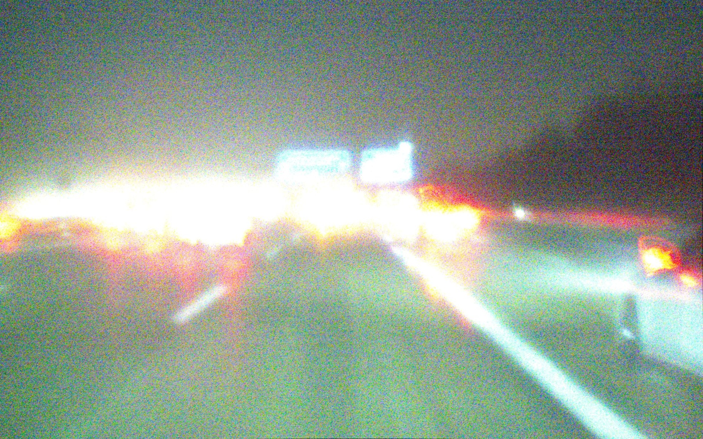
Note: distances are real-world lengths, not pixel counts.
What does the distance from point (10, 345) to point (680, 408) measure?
7159mm

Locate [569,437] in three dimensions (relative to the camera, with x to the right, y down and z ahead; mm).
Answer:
(1396, 1400, 7930)

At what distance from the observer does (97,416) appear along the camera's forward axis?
8.76m

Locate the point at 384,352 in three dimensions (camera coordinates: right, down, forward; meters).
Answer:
(0.34, 1.33, 12.21)

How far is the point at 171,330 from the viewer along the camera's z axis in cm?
1450

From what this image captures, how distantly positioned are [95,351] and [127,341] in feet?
2.83

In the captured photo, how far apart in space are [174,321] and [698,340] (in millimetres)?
7825

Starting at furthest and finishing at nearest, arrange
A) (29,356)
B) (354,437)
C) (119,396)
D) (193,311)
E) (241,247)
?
(241,247) > (193,311) > (29,356) > (119,396) > (354,437)

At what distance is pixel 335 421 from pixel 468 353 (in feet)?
12.5

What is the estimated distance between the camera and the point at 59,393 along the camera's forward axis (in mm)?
9668

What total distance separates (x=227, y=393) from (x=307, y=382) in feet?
2.51

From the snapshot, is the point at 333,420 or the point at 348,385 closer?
the point at 333,420

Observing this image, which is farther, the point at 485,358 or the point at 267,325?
the point at 267,325

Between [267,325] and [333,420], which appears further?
[267,325]

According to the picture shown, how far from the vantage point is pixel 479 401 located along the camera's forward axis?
939 centimetres

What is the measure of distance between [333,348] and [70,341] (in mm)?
2903

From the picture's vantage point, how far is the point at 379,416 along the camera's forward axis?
883 centimetres

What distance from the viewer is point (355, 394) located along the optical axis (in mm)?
9934

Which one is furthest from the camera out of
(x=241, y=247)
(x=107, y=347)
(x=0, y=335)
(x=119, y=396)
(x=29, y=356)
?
(x=241, y=247)

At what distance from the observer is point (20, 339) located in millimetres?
13371

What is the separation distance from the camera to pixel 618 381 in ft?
33.9

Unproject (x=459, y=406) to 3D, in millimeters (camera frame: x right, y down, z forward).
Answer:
(816, 1411, 9293)

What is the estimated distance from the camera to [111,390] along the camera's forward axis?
9817 mm
